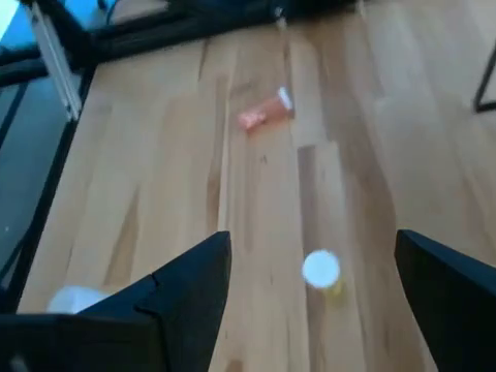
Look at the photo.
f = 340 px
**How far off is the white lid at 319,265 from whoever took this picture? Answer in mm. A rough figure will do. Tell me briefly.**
The camera sees the white lid at 319,265 at a depth of 242 mm.

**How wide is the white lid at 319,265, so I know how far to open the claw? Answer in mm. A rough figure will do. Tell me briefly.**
The white lid at 319,265 is approximately 26 mm in width.

